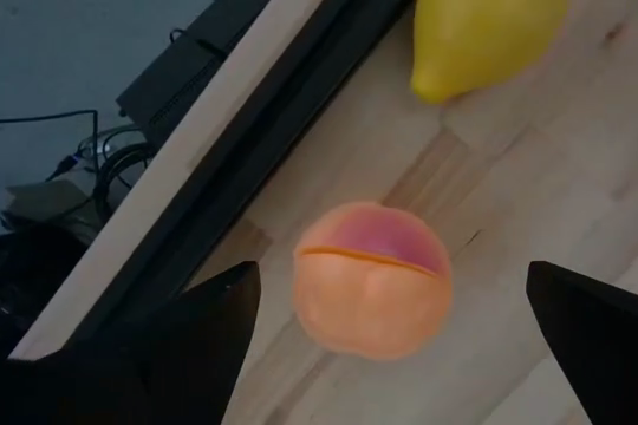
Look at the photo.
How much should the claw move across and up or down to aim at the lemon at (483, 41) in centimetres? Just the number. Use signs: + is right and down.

(2.7, -6.6)

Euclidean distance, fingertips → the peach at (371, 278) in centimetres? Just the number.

0.8

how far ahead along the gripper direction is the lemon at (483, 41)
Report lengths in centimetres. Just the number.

2.9

